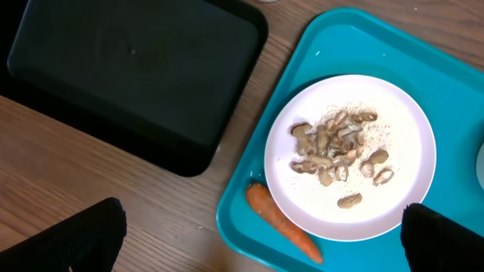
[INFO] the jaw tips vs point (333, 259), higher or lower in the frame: higher
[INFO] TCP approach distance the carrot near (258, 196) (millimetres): 170
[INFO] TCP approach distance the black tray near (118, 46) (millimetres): 249
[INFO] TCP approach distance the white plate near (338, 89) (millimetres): 224
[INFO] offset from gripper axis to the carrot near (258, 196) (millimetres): left 6, then down 147
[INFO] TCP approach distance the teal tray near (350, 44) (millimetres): 248
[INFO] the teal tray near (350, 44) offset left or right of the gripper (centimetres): right 9.4
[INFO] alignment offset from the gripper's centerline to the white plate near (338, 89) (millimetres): right 80, then down 46
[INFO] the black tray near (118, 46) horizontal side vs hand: left
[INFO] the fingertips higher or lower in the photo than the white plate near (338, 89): lower
